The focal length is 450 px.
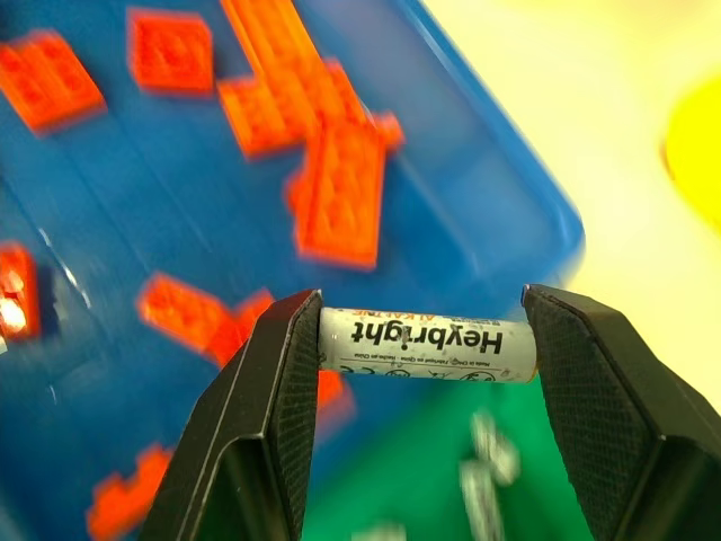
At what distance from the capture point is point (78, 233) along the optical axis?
0.171 m

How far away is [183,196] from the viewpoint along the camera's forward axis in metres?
0.184

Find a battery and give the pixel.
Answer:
(425, 347)

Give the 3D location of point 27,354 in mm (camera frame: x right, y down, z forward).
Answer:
(-117, 30, 156)

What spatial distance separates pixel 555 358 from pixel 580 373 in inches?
0.40

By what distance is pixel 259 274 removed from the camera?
18.1 cm

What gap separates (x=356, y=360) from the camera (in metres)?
0.096

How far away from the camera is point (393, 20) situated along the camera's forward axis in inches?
8.95

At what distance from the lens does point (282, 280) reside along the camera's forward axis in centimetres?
18.1

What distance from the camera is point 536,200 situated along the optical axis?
0.219m

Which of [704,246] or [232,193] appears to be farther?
[704,246]

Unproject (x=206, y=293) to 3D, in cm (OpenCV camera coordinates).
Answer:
(-5.9, 0.9, 17.5)

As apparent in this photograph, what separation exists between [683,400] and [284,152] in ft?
0.566

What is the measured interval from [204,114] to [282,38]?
0.178 feet

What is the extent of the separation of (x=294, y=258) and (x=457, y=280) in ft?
0.238

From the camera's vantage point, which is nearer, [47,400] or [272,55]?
[47,400]

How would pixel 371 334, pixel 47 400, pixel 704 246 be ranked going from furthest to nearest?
pixel 704 246 > pixel 47 400 > pixel 371 334

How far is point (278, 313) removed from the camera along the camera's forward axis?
0.274 ft
